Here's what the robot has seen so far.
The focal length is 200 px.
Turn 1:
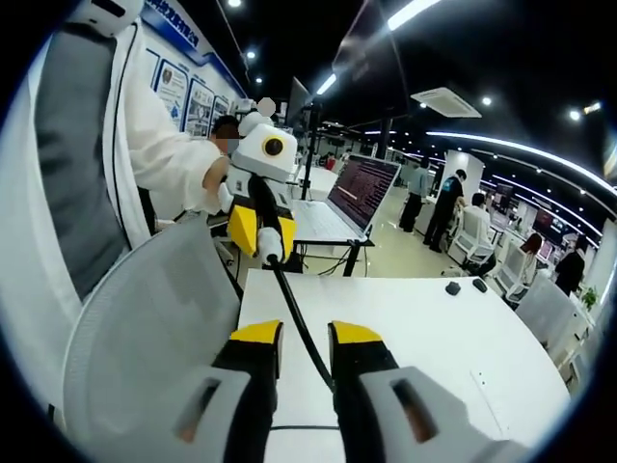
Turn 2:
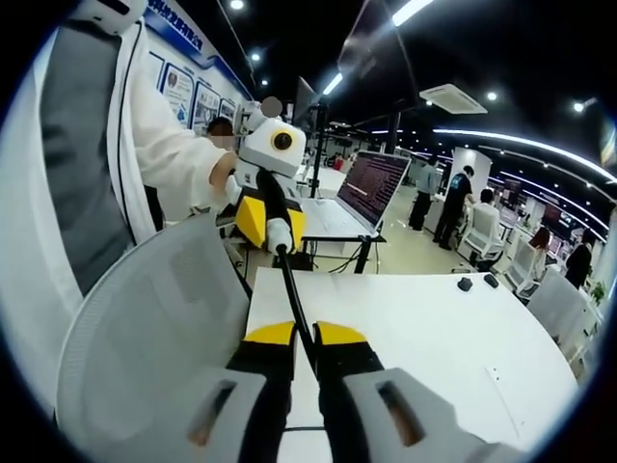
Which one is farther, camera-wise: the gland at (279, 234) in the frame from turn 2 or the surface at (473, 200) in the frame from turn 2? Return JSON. {"value": "surface at (473, 200) in the frame from turn 2"}
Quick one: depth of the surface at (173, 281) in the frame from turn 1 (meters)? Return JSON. {"value_m": 0.3}
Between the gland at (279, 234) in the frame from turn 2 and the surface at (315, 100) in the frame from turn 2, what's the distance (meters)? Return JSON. {"value_m": 1.6}
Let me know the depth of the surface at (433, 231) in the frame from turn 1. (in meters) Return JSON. {"value_m": 3.2}
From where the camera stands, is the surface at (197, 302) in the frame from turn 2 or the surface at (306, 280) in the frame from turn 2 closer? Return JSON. {"value": "surface at (197, 302) in the frame from turn 2"}
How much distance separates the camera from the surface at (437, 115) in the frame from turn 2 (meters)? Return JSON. {"value_m": 3.6}
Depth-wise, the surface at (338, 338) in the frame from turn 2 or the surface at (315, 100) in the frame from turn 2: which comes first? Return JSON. {"value": "surface at (338, 338) in the frame from turn 2"}
